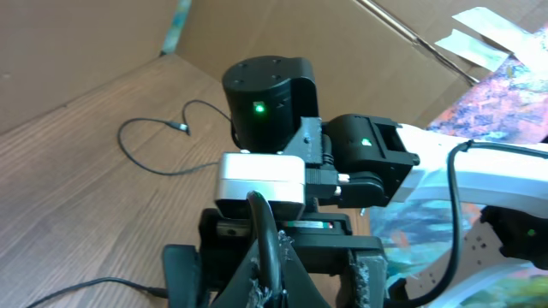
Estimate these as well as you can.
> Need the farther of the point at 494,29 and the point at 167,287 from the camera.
The point at 494,29 lies farther out.
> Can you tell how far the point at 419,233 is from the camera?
Close to 1135 mm.
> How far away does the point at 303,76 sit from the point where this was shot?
That's 187 mm.
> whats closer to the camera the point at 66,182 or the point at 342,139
The point at 342,139 is nearer.
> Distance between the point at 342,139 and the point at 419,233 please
Straight line: 1105 mm.
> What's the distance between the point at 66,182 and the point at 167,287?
My estimate is 426 mm.
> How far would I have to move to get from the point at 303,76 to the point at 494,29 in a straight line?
771 mm
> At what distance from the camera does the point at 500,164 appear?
I'd say 246 mm.
